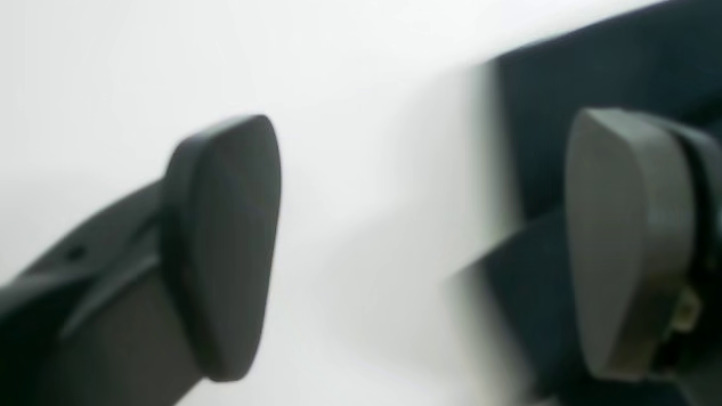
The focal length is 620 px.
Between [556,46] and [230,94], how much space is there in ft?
0.43

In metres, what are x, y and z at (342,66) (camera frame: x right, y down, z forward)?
(-0.006, -0.051, 0.236)

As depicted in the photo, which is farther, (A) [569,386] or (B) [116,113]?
(B) [116,113]

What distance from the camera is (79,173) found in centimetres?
30.3

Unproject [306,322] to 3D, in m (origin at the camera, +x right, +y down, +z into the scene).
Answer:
(-0.021, 0.048, 0.254)

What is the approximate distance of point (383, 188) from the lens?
0.763ft

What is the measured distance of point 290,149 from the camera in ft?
0.82

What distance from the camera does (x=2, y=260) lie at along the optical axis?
32.7 cm

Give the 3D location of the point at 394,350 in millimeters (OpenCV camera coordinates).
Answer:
(13, 56, 237)

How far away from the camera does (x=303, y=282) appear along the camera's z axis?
0.25 metres

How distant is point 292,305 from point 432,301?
0.199 ft

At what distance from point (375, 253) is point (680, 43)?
0.13 metres

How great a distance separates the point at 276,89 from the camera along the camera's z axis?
25.0cm

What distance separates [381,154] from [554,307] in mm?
83

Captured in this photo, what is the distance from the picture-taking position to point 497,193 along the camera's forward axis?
21.3 cm

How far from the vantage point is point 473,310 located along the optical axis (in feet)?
0.72

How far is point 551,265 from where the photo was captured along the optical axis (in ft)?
0.67

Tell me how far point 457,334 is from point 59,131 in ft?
0.68
